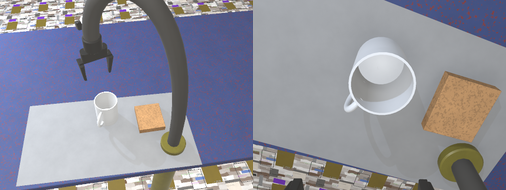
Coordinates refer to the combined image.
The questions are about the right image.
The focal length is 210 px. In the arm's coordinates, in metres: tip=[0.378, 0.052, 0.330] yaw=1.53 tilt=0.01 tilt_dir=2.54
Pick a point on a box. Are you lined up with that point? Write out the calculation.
Box: at (459, 107)
Going straight down, the gripper lands at: (371, 67)
Gap right in the picture ≈ 0.155 m
Gap up in the picture ≈ -0.064 m
Picture right, in the arm's axes = (cos(yaw), sin(yaw)) = (cos(1.53), sin(1.53)) = (0.041, 0.999)
Picture up, in the arm's axes = (-sin(yaw), cos(yaw)) = (-0.999, 0.041)
Move = gap right · picture right + gap up · picture up = 0.155 · (0.041, 0.999) + (-0.064) · (-0.999, 0.041) = (0.070, 0.152) m
New position = tip + move = (0.378, 0.052) + (0.070, 0.152) = (0.448, 0.204) m
Length of the move = √(0.070² + 0.152²) = 0.167 m
Lined up (within 0.02 m)? 0.167 ≥ 0.02, so no
